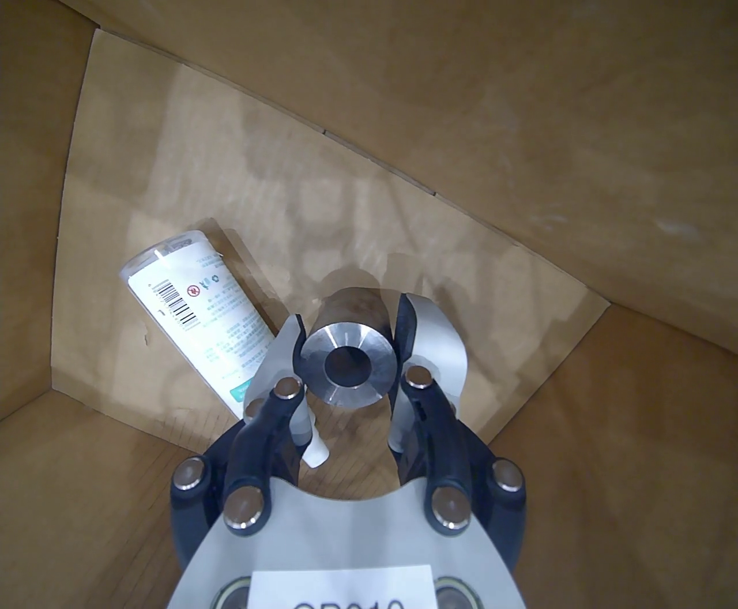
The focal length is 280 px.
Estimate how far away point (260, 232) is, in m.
0.140
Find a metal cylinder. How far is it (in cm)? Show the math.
Position in the image: (349, 363)
Edges: (302, 348), (393, 348)
Apparent size = 393 - 302 = 91 px
True size: about 3.3 cm
Distance = focal length * true size / apparent size = 280 * 3.3 / 91 = 10.2 cm
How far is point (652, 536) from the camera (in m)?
0.085
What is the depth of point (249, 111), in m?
0.122
